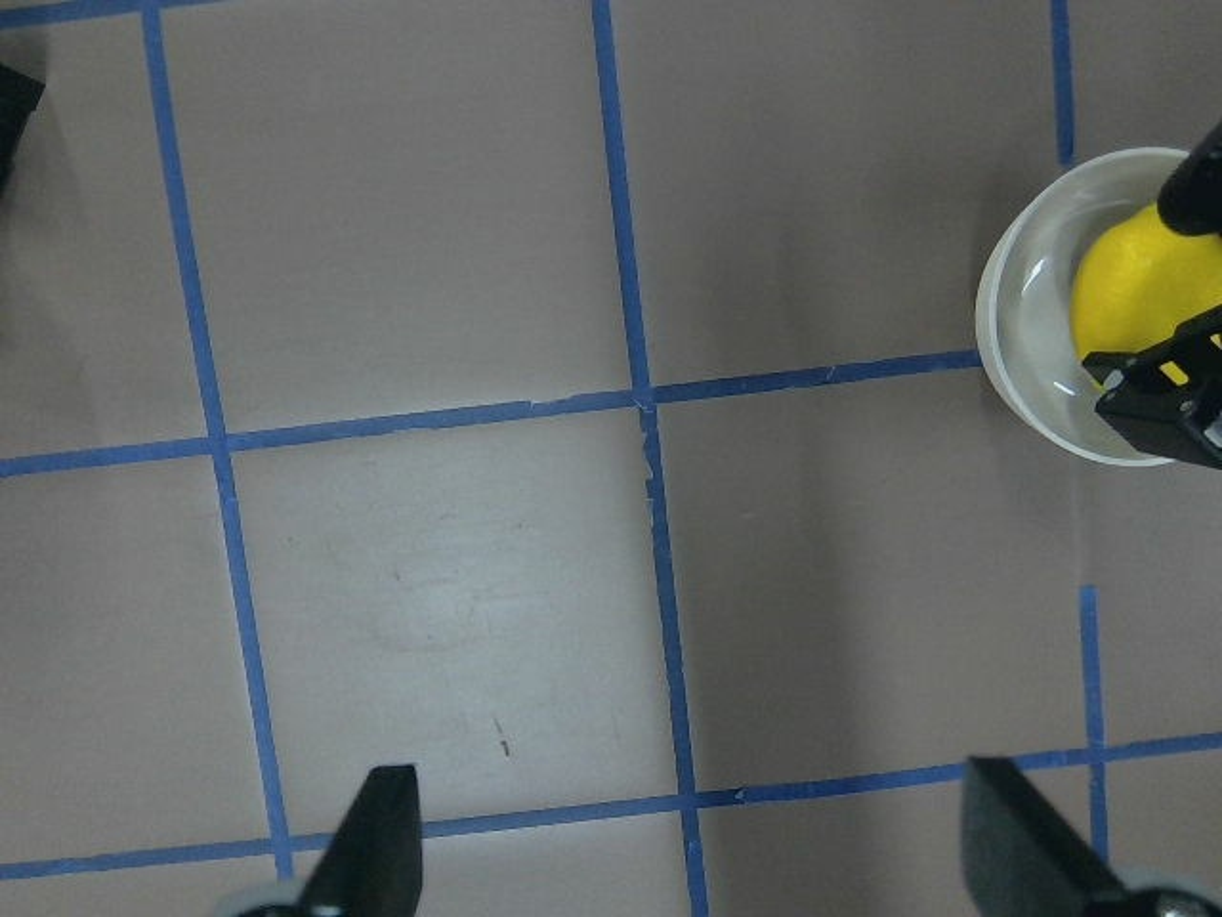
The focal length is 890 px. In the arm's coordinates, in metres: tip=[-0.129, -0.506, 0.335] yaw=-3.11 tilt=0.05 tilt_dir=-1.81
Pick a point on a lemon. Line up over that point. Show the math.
Lemon: pixel (1148, 277)
Going straight down, the gripper lands at: (635, 523)
Error right in the picture ~ 0.234 m
Error up in the picture ~ 0.120 m
Picture right, in the arm's axes = (cos(yaw), sin(yaw)) = (cos(-3.11), sin(-3.11)) = (-1.000, -0.032)
Picture up, in the arm's axes = (-sin(yaw), cos(yaw)) = (0.032, -1.000)
Move = error right * picture right + error up * picture up = 0.234 * (-1.000, -0.032) + 0.120 * (0.032, -1.000) = (-0.230, -0.127) m
Target = tip + move = (-0.129, -0.506) + (-0.230, -0.127) = (-0.359, -0.633) m
Length of the move = sqrt((-0.230)**2 + (-0.127)**2) = 0.263 m
Lined up before the move (within 0.02 m)? 0.263 >= 0.02, so no
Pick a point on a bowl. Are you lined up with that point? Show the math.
Bowl: pixel (1024, 335)
Going straight down, the gripper lands at: (635, 523)
Error right in the picture ~ 0.211 m
Error up in the picture ~ 0.099 m
Picture right, in the arm's axes = (cos(yaw), sin(yaw)) = (cos(-3.11), sin(-3.11)) = (-1.000, -0.032)
Picture up, in the arm's axes = (-sin(yaw), cos(yaw)) = (0.032, -1.000)
Move = error right * picture right + error up * picture up = 0.211 * (-1.000, -0.032) + 0.099 * (0.032, -1.000) = (-0.208, -0.106) m
Target = tip + move = (-0.129, -0.506) + (-0.208, -0.106) = (-0.337, -0.612) m
Length of the move = sqrt((-0.208)**2 + (-0.106)**2) = 0.233 m
Lined up (within 0.02 m)? 0.233 >= 0.02, so no
